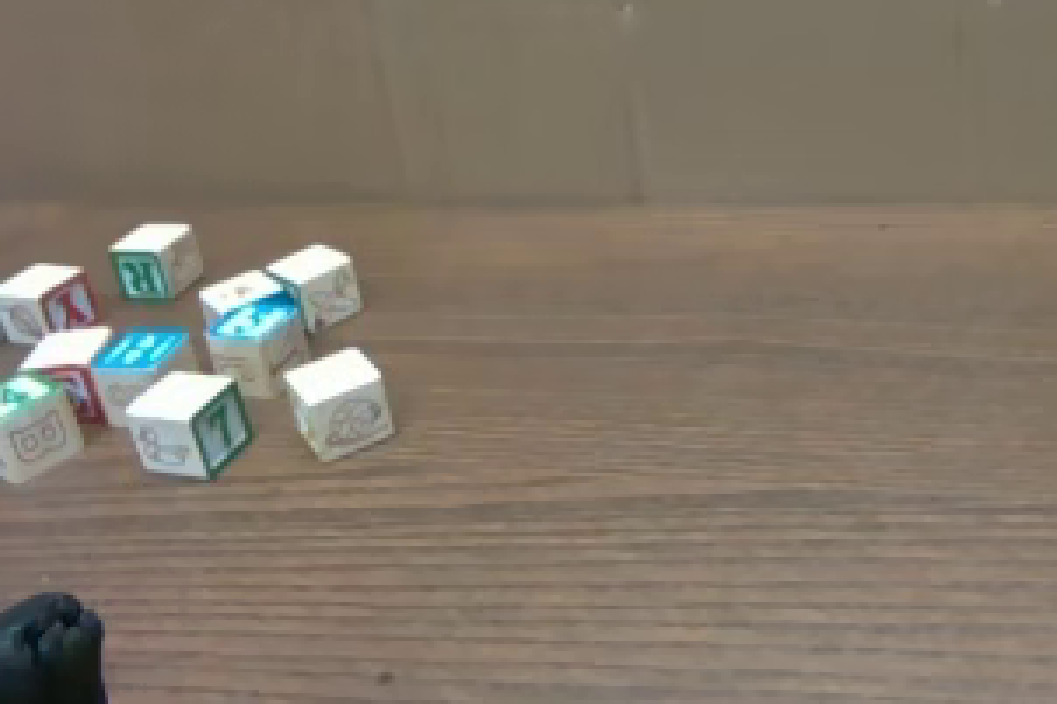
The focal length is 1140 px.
The span of the white cube at column 337, row 390 from edge to edge is 3.4 centimetres.
In camera coordinates, the white cube at column 337, row 390 has a depth of 43.7 centimetres.
Measured from the camera, the pale cube at column 190, row 429 is 43.2 centimetres away.
